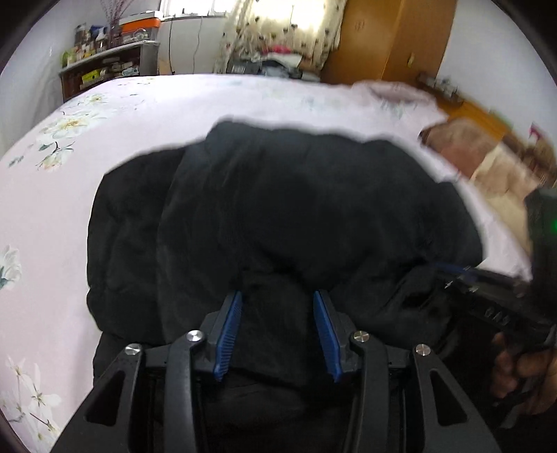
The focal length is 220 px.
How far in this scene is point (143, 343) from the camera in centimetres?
10.1

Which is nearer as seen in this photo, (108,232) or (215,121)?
(108,232)

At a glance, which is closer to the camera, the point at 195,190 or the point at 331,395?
the point at 331,395

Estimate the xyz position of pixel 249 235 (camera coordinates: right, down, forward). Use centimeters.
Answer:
(-1.9, 0.6, 14.1)

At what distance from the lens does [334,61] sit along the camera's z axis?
138.0 centimetres

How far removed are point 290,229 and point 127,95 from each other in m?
0.661

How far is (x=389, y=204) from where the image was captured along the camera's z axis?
15.8 cm

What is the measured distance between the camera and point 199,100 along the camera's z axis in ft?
1.414

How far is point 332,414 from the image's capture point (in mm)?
87

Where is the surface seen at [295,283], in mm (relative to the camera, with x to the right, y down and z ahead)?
(11, 37, 135)

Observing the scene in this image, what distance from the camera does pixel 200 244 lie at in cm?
13.9

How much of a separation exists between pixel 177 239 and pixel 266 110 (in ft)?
1.396

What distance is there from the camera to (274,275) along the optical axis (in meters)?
0.138

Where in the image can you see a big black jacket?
[286,209]

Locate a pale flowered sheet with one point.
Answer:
(69,181)

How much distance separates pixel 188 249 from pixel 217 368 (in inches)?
3.69

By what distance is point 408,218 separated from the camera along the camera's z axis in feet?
0.505

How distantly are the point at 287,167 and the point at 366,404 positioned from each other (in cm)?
15.3

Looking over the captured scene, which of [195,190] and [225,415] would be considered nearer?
[225,415]
